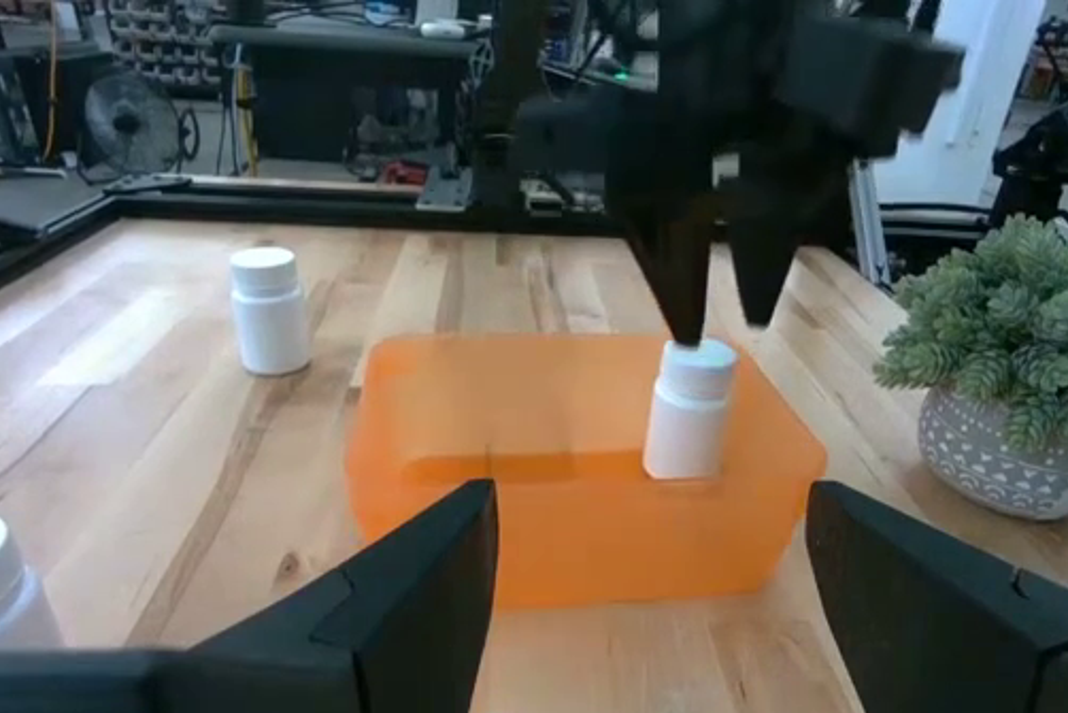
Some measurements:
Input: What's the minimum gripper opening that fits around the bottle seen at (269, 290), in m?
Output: Probably around 0.041 m.
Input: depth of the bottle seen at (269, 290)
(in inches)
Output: Roughly 16.1 in from the viewpoint.
